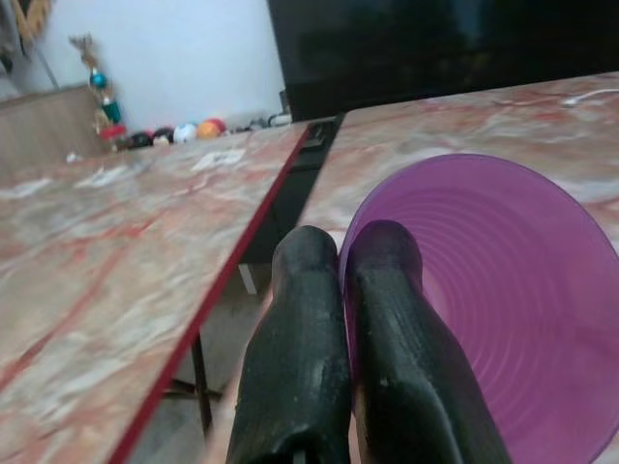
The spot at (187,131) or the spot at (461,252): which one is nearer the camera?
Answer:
The spot at (461,252)
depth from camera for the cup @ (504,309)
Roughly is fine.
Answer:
Around 134 mm
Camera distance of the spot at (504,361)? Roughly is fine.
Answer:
Around 127 mm
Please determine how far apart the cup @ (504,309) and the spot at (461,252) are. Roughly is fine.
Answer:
Around 24 mm
